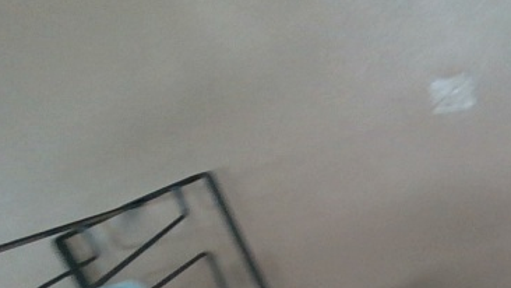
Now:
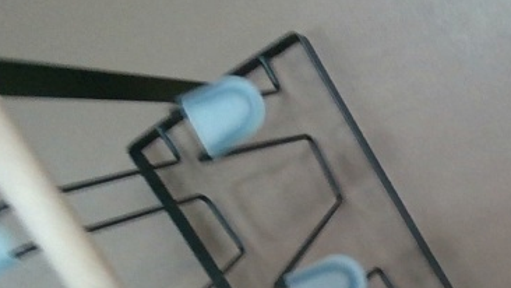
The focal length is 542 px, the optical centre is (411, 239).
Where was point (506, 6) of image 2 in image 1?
[368, 176]
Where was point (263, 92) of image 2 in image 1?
[172, 212]
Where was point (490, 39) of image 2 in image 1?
[355, 198]
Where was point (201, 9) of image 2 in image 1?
[127, 139]
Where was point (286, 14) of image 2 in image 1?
[197, 155]
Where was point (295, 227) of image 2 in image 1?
out of view
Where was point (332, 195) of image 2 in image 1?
out of view
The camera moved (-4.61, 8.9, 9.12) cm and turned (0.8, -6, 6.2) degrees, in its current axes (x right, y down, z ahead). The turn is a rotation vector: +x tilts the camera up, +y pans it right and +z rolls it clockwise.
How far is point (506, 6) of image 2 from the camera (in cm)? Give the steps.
Same point in image 1: (368, 176)
Lens distortion: small
Without the rotation = (368, 176) rotated by (-0.8, 6, -6.2) degrees = (419, 186)
Parallax in y = 186 - 6 = 180 px
Pixels from centre = 186 - 239 = -53 px
Depth = (focal length * move down - pixels from centre * move ahead) / parallax = (542 * 8.9 - (-53) * 9.12) / 180 = (4823.8 - (-483.36)) / 180 = 5307.16 / 180 = 29.5 cm
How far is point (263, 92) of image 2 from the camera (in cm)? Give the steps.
Same point in image 1: (172, 212)
Lens distortion: small
Without the rotation = (172, 212) rotated by (-0.8, 6, -6.2) degrees = (236, 242)
Parallax in y = 242 - 92 = 150 px
Pixels from centre = 242 - 239 = 3 px
Depth = (focal length * move down - pixels from centre * move ahead) / parallax = (542 * 8.9 - 3 * 9.12) / 150 = (4823.8 - 27.36) / 150 = 4796.44 / 150 = 32.0 cm
